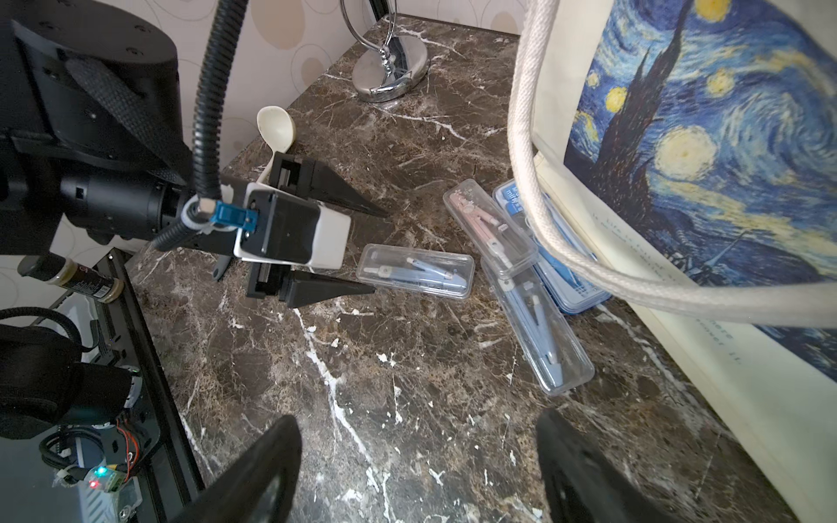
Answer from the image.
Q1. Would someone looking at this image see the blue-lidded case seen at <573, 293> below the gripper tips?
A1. No.

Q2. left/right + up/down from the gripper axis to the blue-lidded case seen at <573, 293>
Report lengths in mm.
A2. The gripper should go 144 millimeters to the right and 60 millimeters down.

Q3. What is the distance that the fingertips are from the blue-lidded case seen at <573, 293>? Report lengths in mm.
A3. My estimate: 230 millimeters.

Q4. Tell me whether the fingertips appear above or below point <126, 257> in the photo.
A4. In the photo, the fingertips are below point <126, 257>.

